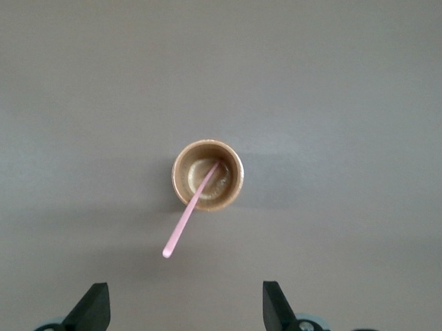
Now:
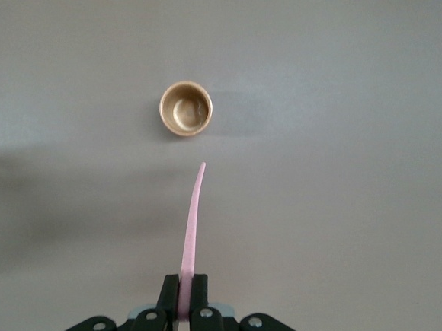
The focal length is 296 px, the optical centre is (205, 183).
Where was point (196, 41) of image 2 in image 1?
[224, 93]
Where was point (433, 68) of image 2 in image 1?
out of view
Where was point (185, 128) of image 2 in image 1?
[205, 197]
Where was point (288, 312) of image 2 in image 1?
out of view
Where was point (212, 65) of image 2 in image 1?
[242, 120]
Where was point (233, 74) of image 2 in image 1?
[268, 132]
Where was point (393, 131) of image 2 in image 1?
out of view
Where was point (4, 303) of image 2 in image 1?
out of view
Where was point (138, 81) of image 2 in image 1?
[150, 137]
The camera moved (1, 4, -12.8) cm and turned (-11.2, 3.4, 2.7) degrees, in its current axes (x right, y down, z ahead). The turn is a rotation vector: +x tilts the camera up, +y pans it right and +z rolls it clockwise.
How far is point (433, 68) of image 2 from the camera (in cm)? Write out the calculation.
Same point in image 1: out of view, so can't triangulate
Estimated depth ≈ 53.6 cm
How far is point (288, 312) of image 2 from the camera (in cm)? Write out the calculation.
Same point in image 1: out of view, so can't triangulate
Estimated depth ≈ 62.6 cm
